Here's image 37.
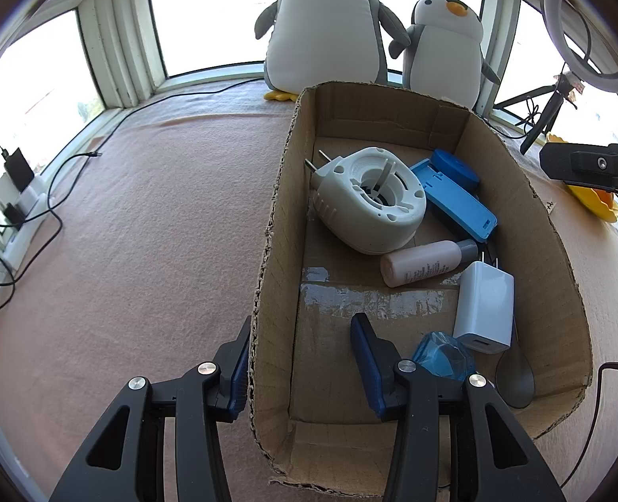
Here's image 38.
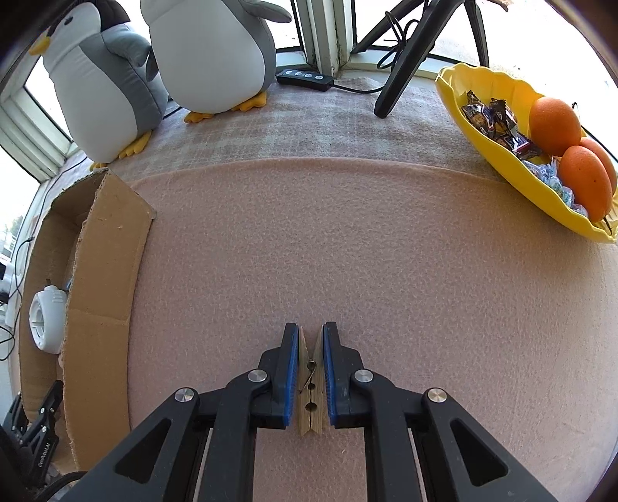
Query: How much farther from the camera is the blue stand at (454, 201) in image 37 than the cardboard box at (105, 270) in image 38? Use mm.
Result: 37 millimeters
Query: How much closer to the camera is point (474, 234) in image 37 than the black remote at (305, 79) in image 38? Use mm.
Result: 64 millimeters
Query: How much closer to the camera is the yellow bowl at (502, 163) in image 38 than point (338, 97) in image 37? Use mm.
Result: 91 millimeters
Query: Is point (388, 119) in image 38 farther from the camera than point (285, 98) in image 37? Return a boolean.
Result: false
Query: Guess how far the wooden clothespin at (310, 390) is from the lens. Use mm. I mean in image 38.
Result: about 118 millimeters
